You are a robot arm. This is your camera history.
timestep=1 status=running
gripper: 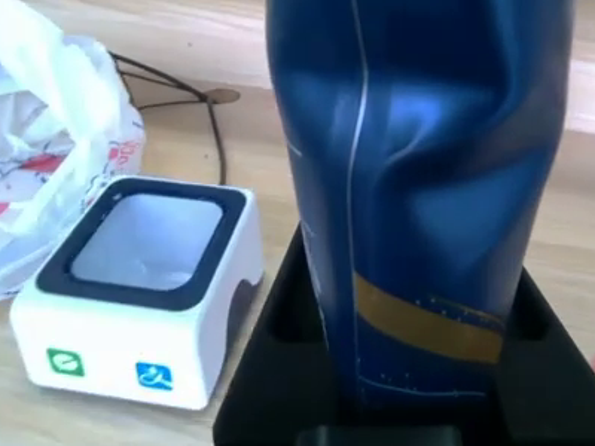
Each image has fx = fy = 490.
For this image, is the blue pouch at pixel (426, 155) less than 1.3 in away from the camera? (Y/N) N
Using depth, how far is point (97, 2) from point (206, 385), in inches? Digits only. 20.8
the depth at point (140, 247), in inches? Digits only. 10.8
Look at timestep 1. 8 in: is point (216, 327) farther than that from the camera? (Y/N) Y
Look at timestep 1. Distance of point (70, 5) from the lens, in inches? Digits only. 24.2
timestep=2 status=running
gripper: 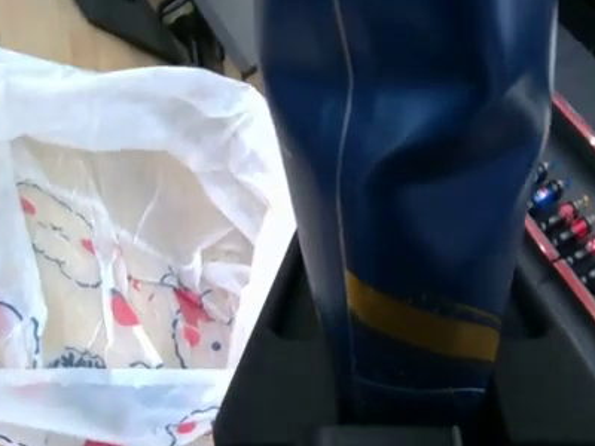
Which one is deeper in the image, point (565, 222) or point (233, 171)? point (565, 222)
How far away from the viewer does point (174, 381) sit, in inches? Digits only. 11.8
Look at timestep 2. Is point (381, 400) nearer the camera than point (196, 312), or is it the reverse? point (381, 400)
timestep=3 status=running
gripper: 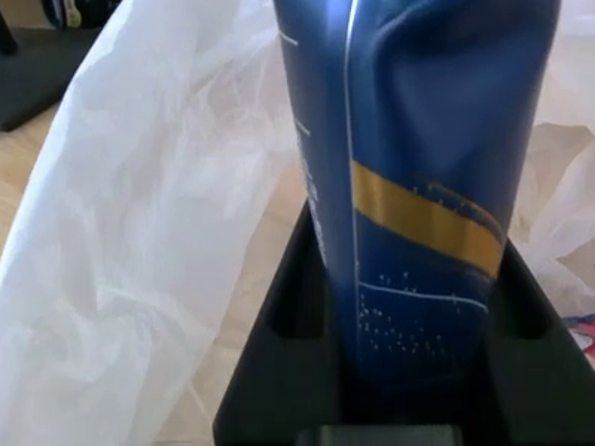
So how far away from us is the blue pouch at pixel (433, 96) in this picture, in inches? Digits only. 1.8
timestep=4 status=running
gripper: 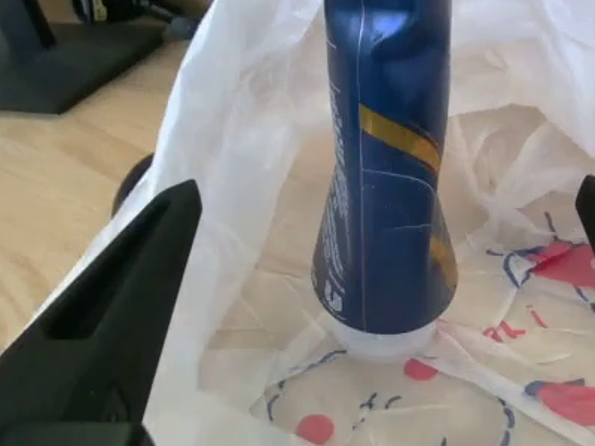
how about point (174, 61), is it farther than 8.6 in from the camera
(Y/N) Y
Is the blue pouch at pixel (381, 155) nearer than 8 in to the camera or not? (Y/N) Y
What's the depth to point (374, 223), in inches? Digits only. 5.2
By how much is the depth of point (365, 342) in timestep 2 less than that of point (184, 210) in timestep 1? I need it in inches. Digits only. 9.0
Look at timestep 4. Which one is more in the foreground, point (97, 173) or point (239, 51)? point (239, 51)
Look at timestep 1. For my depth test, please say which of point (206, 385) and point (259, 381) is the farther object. point (206, 385)
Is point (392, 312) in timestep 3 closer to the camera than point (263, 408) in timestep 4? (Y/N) Y
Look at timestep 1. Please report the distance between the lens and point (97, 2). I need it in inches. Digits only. 23.6
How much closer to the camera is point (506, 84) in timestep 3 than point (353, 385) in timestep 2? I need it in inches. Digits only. 0.8
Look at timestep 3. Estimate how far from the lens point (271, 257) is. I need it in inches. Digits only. 7.7
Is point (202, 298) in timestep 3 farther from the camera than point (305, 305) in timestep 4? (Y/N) N
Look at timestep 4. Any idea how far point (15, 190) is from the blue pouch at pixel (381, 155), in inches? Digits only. 11.3
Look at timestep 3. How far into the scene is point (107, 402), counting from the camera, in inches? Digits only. 4.5
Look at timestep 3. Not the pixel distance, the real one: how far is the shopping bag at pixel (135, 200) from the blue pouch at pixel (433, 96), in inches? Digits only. 3.9
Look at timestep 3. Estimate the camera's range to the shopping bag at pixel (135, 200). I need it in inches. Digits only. 5.1
